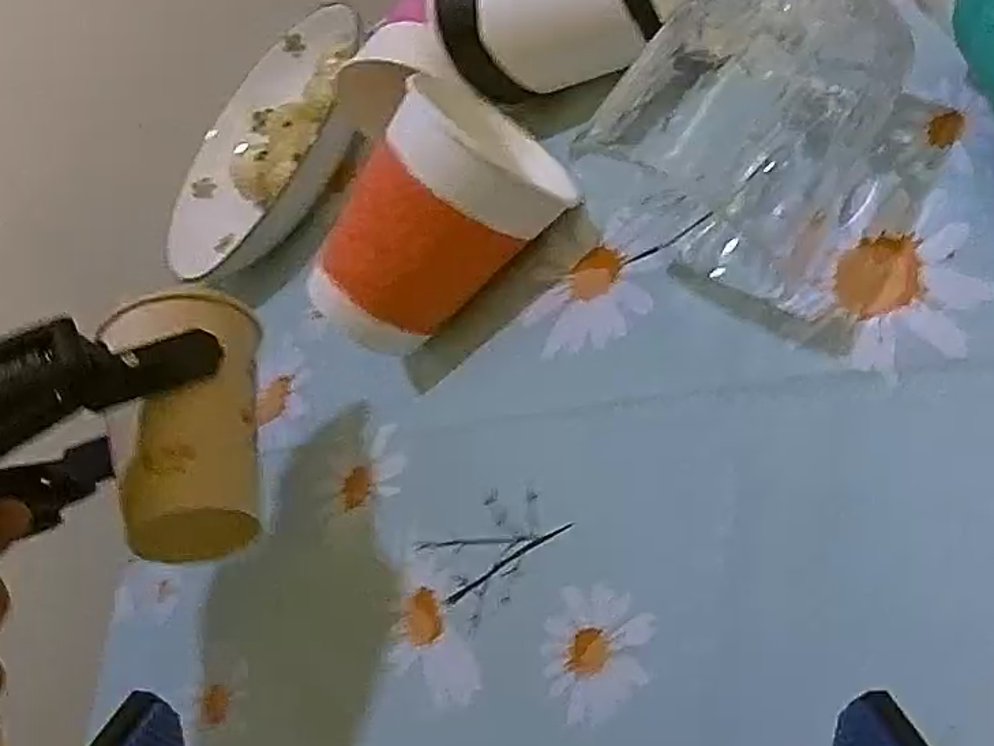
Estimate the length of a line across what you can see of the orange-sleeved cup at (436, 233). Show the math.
Real size ≈ 6.2 cm
Edges: (359, 174), (492, 276)
Apparent size = sqrt((492 - 359)^2 + (276 - 174)^2) = 168 px
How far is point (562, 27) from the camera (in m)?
0.276
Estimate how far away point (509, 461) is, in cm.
29.0
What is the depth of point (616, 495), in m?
0.254
